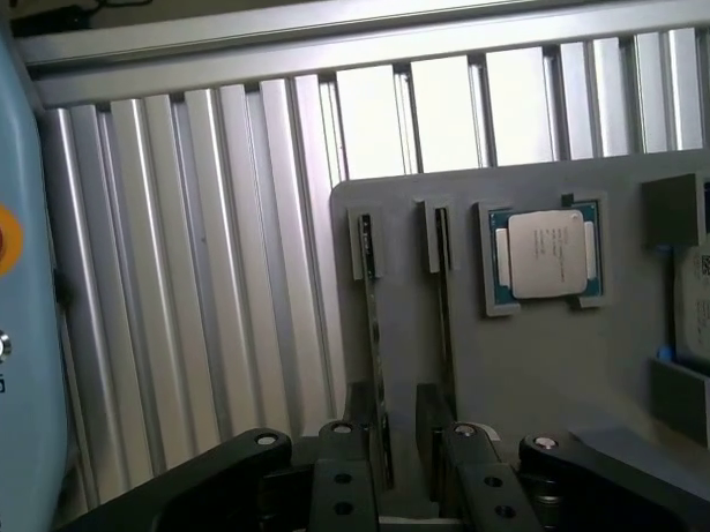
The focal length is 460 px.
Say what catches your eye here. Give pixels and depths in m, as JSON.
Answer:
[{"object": "grey fixture plate", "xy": [542, 371], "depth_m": 0.240}, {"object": "ram", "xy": [375, 323], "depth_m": 0.232}, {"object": "loose CPU", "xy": [546, 254], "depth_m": 0.222}]

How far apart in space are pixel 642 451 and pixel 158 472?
25.2 centimetres

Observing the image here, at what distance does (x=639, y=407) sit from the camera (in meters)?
0.240

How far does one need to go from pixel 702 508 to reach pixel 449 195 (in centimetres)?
17.9

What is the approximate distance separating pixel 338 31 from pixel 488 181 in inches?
4.53

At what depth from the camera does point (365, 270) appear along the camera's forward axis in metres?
0.213

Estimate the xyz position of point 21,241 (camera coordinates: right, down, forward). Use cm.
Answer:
(-15.2, -1.1, 20.5)

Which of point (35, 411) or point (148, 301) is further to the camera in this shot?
point (148, 301)

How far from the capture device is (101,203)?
247 mm

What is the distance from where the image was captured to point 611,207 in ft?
0.772

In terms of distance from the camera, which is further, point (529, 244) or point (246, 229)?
point (246, 229)

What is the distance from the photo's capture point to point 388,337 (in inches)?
9.44

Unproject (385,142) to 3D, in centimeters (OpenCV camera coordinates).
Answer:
(1.6, -6.6, 24.4)

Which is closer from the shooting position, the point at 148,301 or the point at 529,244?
the point at 529,244

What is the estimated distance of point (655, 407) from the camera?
0.238 m

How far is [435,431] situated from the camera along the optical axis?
0.113 metres

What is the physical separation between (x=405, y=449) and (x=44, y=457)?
17.7cm

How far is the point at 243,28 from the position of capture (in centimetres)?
23.9
